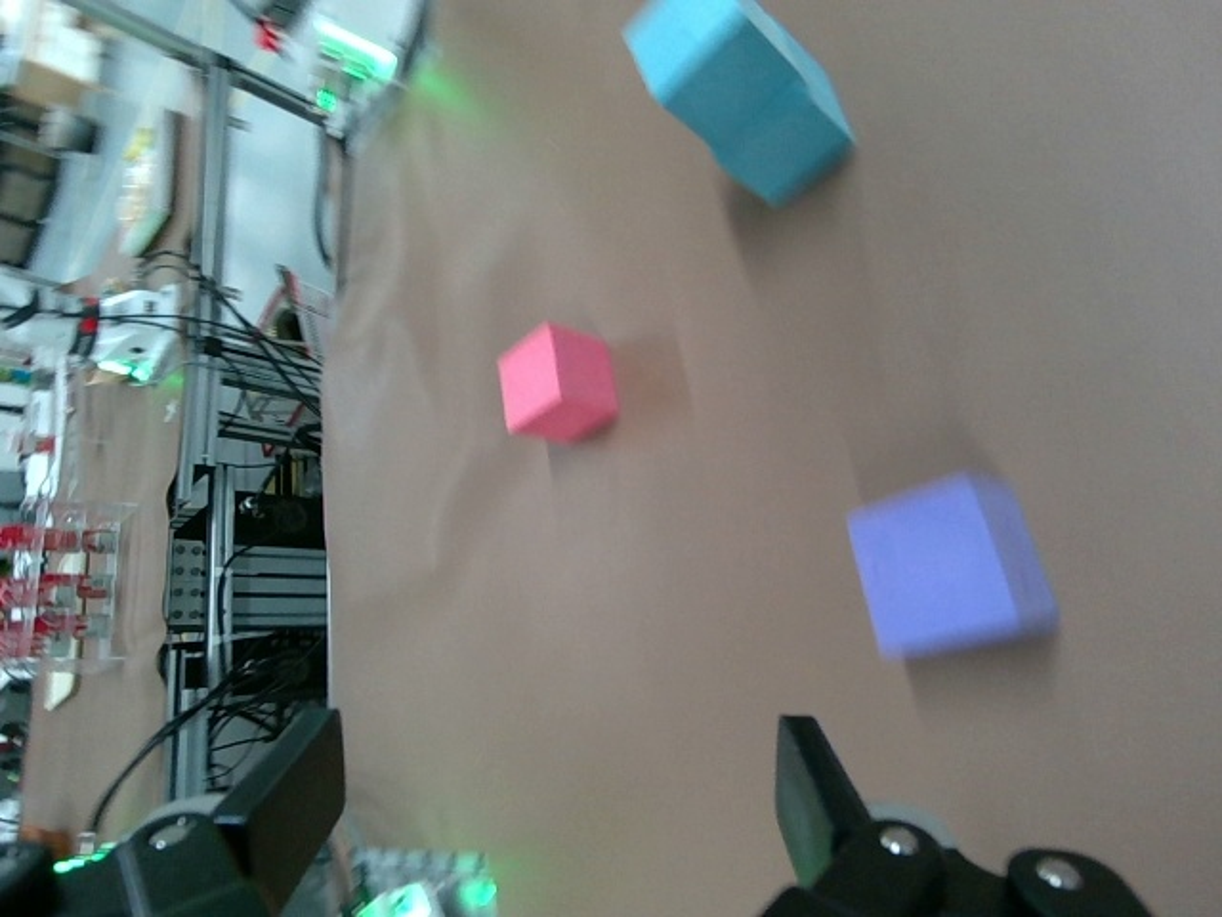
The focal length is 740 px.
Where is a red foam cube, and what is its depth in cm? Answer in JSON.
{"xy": [558, 381], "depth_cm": 49.5}
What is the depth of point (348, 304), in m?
0.893
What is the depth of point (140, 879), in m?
0.096
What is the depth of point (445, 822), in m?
0.610
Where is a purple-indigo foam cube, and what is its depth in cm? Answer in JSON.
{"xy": [948, 562], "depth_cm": 30.0}
